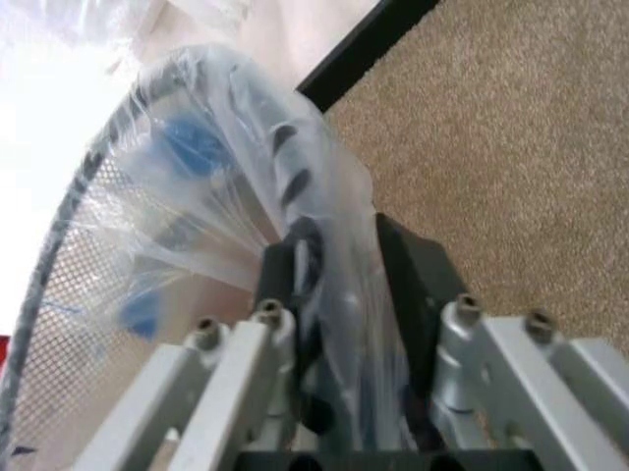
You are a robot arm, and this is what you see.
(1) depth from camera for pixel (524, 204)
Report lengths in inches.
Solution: Roughly 11in.
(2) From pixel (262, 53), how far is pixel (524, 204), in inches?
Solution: Roughly 12in.
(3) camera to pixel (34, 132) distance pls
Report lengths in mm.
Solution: Maybe 374mm.
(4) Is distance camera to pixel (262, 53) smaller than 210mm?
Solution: no
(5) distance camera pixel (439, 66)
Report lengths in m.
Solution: It's roughly 0.35m from the lens.
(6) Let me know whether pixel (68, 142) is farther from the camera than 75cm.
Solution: no
